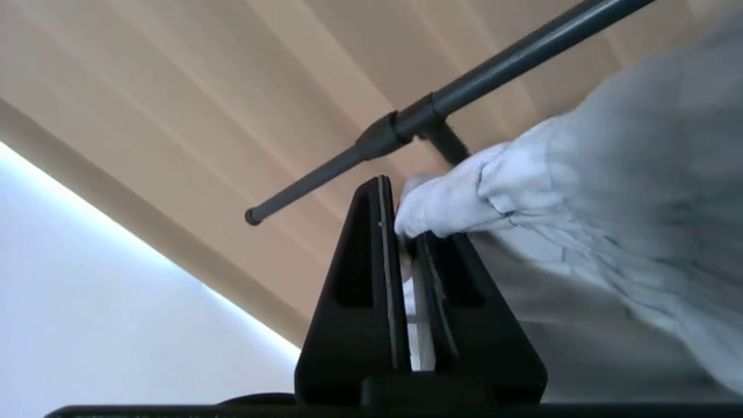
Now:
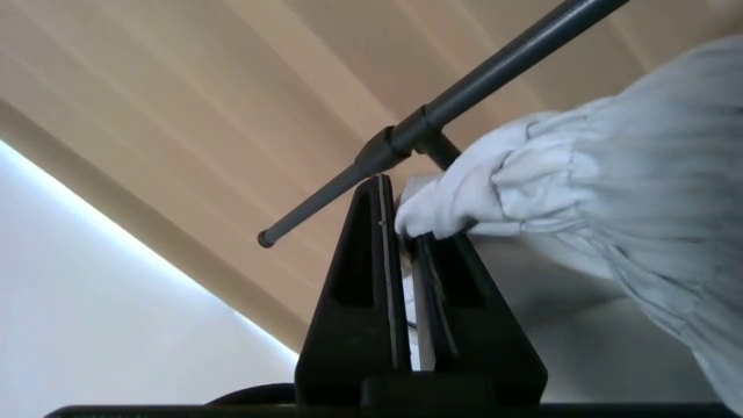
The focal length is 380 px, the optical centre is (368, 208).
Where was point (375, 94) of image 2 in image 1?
[376, 84]
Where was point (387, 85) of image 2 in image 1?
[389, 76]
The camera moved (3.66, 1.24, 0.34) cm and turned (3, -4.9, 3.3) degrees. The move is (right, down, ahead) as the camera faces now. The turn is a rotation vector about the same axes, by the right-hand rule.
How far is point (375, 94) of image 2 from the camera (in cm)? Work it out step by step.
In image 1: (376, 84)
Lens distortion: small
With the camera's turn undone = (376, 84) rotated by (-3, 4.9, -3.3) degrees = (402, 104)
Shift in x = 402 - 375 = 27 px
Pixels from centre = 402 - 368 = 34 px
Depth = (focal length * move right - pixels from centre * move ahead) / shift = (380 * 3.66 - 34 * 0.34) / 27 = (1390.8 - 11.56) / 27 = 1379.24 / 27 = 51.1 cm
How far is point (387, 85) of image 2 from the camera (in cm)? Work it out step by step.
In image 1: (389, 76)
Lens distortion: small
With the camera's turn undone = (389, 76) rotated by (-3, 4.9, -3.3) degrees = (414, 95)
Shift in x = 414 - 387 = 27 px
Pixels from centre = 414 - 368 = 46 px
Depth = (focal length * move right - pixels from centre * move ahead) / shift = (380 * 3.66 - 46 * 0.34) / 27 = (1390.8 - 15.64) / 27 = 1375.16 / 27 = 50.9 cm
